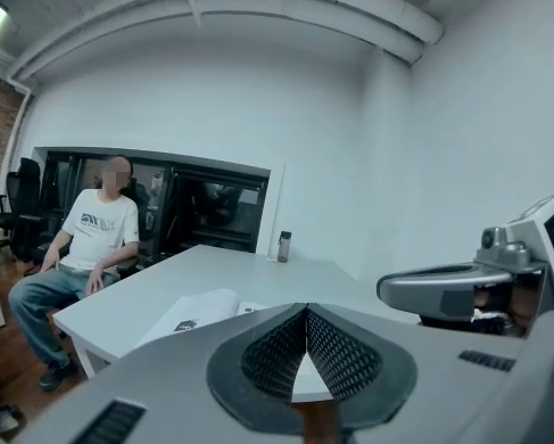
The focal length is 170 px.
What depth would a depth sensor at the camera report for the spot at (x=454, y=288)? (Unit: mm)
about 74 millimetres
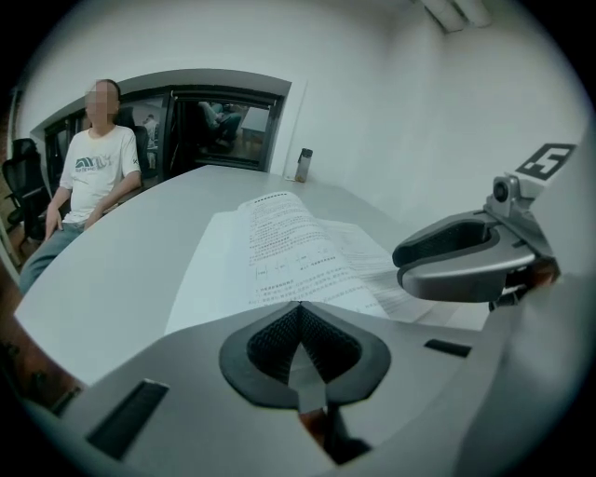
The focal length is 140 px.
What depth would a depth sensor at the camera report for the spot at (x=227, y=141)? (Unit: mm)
about 1023 millimetres
